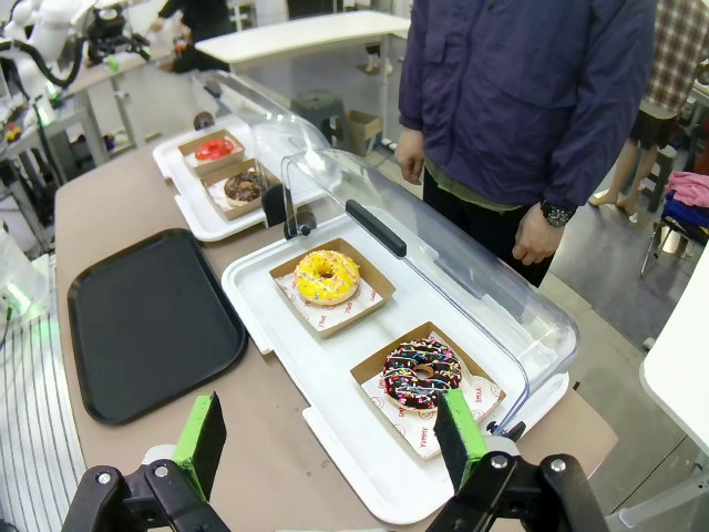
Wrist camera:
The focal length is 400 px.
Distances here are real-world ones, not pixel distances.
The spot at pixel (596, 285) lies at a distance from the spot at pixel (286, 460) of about 161.3 cm.
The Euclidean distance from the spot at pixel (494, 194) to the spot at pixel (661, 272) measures 152.0 cm.
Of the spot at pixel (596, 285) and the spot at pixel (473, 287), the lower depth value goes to the spot at pixel (473, 287).
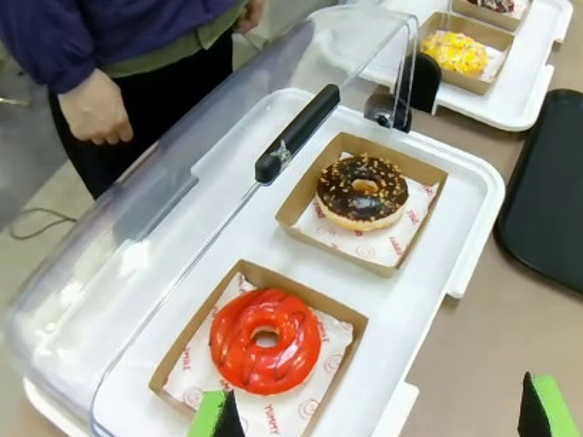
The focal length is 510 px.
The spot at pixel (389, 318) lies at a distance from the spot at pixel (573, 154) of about 35.5 cm.
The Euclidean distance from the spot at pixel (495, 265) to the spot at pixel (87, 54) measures 51.2 cm.
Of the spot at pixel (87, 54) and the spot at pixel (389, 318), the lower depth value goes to the spot at pixel (389, 318).
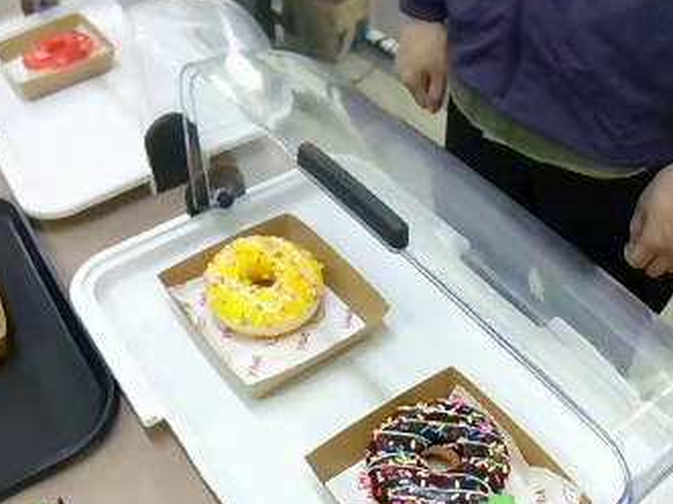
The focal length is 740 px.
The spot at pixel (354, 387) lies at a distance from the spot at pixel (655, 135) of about 32.6 cm.
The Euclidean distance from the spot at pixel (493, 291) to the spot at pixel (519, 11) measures 27.4 cm.
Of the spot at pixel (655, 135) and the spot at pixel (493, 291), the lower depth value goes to the spot at pixel (493, 291).
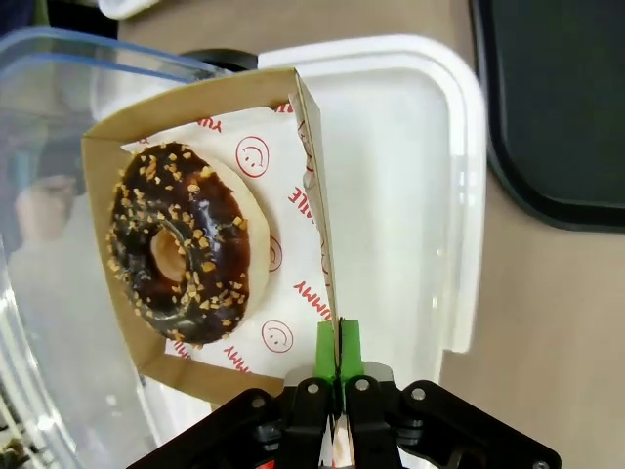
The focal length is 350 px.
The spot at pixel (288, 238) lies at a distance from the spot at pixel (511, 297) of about 14.9 cm.
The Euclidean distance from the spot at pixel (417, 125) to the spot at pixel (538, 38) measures 10.0 cm.
